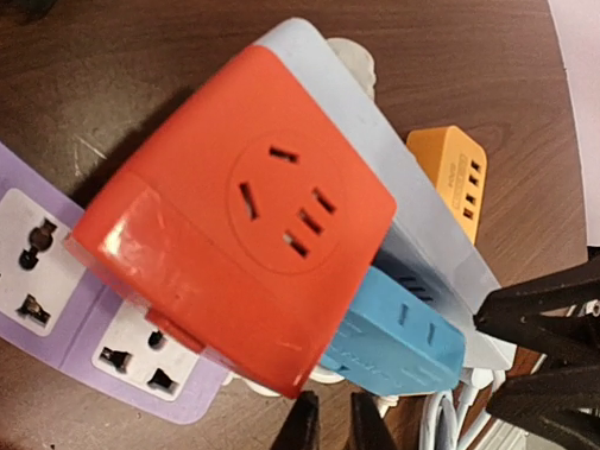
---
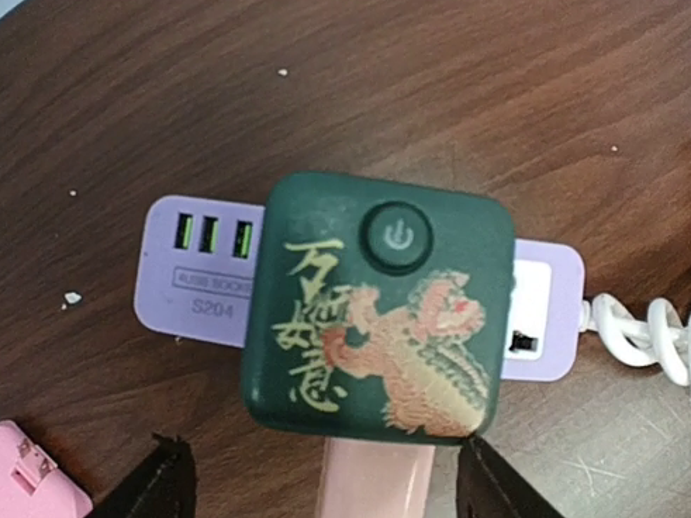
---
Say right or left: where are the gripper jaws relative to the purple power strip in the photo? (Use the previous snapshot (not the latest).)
Right.

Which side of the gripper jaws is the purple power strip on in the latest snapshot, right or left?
Left.

